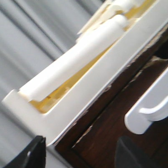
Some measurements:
Input: What's the depth to the drawer at pixel 109,138? Report lengths in centimeters. Digits only.
Output: 22.2
Input: Is the drawer at pixel 109,138 found on the right side of the jaws from the camera's view?
Output: yep
Input: In a straight line, how far is the white tray at pixel 72,113 from the fingertips? Report lengths in centimeters. Digits only.
Output: 10.6
